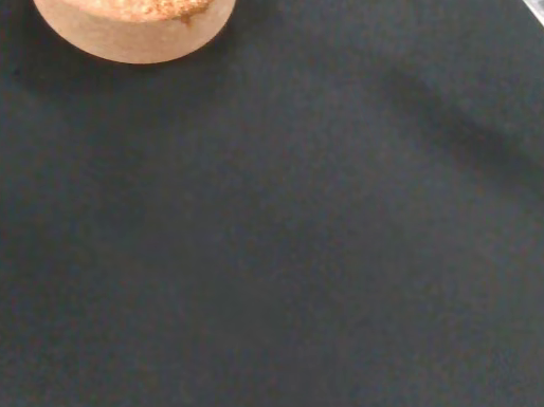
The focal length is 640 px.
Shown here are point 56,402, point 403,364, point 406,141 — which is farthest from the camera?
point 406,141

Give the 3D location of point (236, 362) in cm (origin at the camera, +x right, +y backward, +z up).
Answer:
(-1.2, -21.5, -5.3)

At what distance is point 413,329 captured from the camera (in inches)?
9.02

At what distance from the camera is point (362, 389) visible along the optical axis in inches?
8.65

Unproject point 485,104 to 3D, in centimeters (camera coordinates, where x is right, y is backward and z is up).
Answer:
(8.7, -26.2, 4.1)

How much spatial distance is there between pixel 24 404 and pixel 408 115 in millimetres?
169

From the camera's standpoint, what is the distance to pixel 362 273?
0.232 m

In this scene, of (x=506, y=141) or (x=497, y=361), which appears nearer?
(x=497, y=361)

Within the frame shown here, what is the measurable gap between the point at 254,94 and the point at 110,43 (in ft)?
0.179

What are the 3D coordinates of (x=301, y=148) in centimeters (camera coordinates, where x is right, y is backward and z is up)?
(1.1, -24.2, 2.1)

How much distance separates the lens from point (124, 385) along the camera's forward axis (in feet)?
0.679

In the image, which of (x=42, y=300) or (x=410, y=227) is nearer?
(x=42, y=300)

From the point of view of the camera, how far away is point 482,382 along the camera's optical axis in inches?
8.97

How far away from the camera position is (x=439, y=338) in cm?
23.0

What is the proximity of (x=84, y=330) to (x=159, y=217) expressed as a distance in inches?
1.74

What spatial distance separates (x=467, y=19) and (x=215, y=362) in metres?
0.176

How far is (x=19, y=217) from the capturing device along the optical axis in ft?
0.710

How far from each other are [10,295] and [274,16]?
0.142m

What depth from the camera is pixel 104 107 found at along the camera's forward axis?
0.233 m

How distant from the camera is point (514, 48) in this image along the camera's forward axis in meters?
0.273

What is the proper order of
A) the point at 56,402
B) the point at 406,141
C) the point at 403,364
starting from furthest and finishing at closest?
the point at 406,141 > the point at 403,364 > the point at 56,402

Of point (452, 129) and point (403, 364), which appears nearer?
point (403, 364)

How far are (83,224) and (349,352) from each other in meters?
0.100
